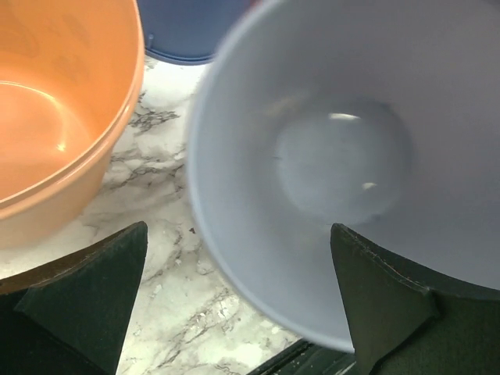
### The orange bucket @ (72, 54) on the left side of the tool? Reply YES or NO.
YES

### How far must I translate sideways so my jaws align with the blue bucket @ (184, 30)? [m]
That's 0.087 meters to the left.

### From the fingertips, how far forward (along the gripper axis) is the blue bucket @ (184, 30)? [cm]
Roughly 36.2 centimeters.

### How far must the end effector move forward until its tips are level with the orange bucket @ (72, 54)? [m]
About 0.218 meters.

